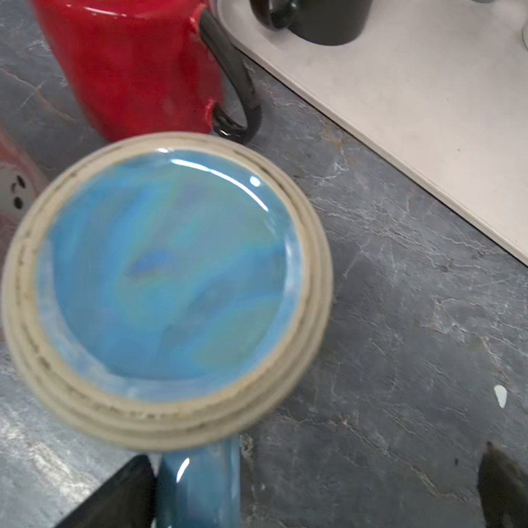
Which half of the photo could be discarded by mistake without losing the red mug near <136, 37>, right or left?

right

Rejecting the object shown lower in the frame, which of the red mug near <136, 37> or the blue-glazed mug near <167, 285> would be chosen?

the red mug

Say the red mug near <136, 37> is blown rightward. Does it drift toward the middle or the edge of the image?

the middle

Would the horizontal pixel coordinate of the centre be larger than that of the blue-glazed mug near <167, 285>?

yes

